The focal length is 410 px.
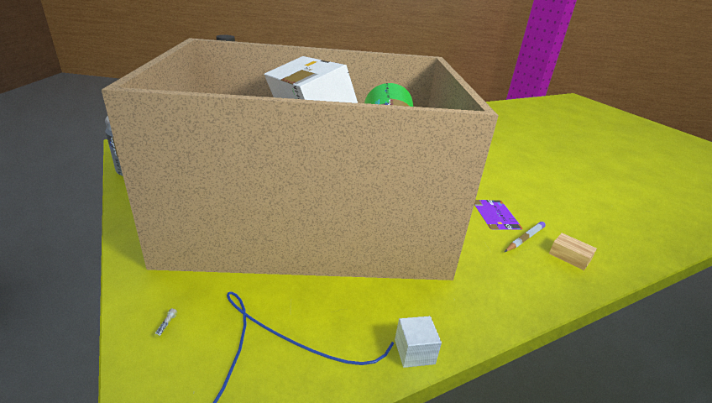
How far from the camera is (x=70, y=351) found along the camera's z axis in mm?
1330

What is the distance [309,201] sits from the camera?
448mm

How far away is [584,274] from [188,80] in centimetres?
61.2

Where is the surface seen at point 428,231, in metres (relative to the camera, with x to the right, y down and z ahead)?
(0.085, 0.035, 0.476)

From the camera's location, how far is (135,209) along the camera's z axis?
44.6cm

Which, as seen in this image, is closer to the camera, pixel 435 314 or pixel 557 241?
pixel 435 314

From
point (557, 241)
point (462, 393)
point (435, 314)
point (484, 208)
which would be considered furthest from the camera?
point (462, 393)

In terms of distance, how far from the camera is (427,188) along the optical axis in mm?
445

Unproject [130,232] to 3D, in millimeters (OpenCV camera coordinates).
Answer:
(-306, 42, 550)

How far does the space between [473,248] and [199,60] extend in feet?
1.60

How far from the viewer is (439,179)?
0.44m

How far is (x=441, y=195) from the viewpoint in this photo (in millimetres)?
451

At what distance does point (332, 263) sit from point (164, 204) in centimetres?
20.2

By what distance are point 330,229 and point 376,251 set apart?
6.4 cm

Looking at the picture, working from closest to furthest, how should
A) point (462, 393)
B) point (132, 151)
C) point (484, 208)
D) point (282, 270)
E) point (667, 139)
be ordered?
point (132, 151) < point (282, 270) < point (484, 208) < point (667, 139) < point (462, 393)

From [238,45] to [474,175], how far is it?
39.5 centimetres

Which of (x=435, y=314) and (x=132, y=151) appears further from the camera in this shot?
(x=435, y=314)

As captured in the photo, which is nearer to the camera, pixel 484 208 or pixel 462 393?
pixel 484 208

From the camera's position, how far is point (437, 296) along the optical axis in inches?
19.34

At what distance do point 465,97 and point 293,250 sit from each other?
0.27 metres

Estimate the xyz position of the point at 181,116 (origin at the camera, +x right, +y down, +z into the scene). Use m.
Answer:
(-0.169, -0.083, 0.393)

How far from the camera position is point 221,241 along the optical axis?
1.552ft

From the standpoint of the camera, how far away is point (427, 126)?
40.7cm
